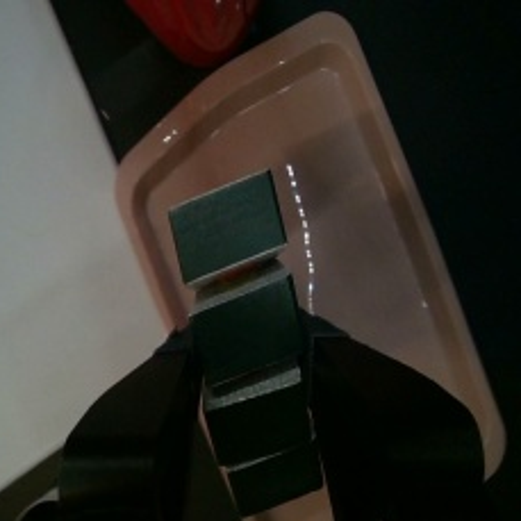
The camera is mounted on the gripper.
**Question:** Identify whichever of the pink tray and the sushi roll lies farther from the camera.
**Answer:** The pink tray

**Question:** I need the actual distance from the sushi roll seen at (x=230, y=235) to the pink tray seen at (x=383, y=217), not the on-screen one.
**Answer:** 0.135 m

**Question:** Give the true size of the sushi roll along its longest axis.
**Answer:** 0.032 m

